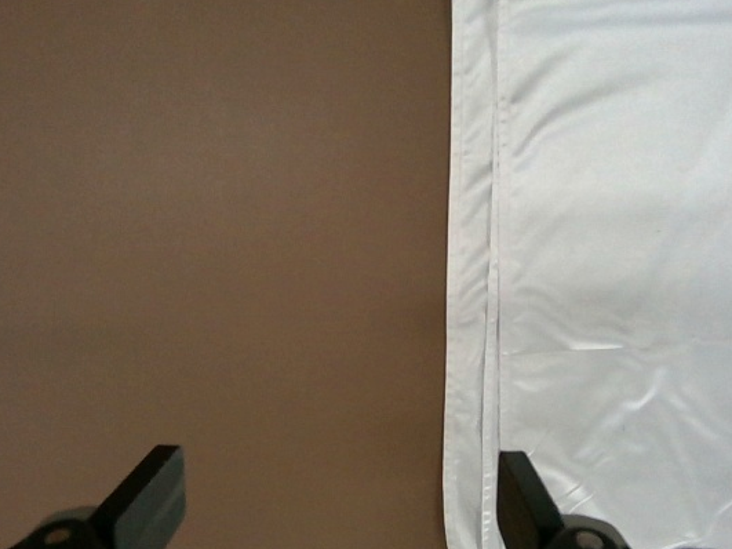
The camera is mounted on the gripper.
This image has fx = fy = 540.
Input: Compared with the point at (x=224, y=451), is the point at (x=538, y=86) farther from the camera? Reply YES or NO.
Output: NO.
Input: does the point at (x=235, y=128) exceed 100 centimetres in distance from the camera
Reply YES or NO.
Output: NO.
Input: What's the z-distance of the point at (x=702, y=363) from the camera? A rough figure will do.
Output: Looks like 55 centimetres.
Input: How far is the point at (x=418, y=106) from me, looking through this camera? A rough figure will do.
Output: Roughly 52 centimetres.
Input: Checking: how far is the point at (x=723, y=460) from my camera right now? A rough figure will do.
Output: Depth: 57 centimetres.
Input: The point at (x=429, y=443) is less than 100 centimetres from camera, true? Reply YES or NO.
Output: YES.
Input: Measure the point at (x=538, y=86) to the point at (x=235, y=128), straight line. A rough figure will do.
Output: Best guess: 30 centimetres.
